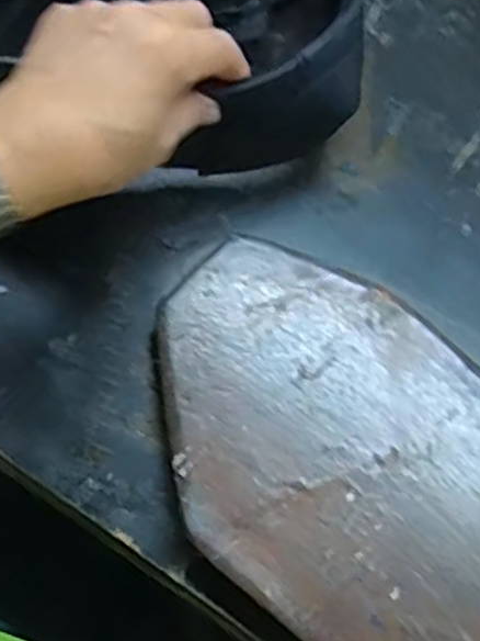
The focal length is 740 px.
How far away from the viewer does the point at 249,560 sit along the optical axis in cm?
35.7

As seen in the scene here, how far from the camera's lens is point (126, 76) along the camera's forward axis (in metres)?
0.314

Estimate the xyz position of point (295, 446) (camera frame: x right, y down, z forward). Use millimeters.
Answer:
(28, 66, 386)

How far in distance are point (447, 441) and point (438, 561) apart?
0.203 ft

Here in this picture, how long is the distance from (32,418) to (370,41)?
0.334 m

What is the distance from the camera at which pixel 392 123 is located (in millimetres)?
492

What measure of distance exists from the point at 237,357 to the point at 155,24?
16.9 cm

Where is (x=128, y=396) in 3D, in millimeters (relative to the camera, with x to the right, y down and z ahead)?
(-63, 43, 406)

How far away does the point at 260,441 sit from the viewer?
384 millimetres

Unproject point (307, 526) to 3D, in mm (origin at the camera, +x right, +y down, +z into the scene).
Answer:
(33, 103, 368)

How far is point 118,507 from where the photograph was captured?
1.250 feet

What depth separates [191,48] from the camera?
1.089 ft

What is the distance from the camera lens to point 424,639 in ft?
1.165

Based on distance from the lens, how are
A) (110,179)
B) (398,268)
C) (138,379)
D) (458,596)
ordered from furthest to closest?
1. (398,268)
2. (138,379)
3. (458,596)
4. (110,179)

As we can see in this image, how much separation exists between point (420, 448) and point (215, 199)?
0.615 ft

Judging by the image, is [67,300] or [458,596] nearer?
[458,596]

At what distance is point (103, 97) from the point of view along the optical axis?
313 mm

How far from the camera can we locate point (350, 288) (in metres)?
0.424

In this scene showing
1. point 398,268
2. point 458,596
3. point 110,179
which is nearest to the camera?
point 110,179

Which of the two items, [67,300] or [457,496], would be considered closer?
[457,496]

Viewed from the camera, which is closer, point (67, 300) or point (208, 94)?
point (208, 94)

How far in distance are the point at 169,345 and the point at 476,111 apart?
26.2 cm

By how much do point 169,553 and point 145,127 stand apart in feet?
0.686
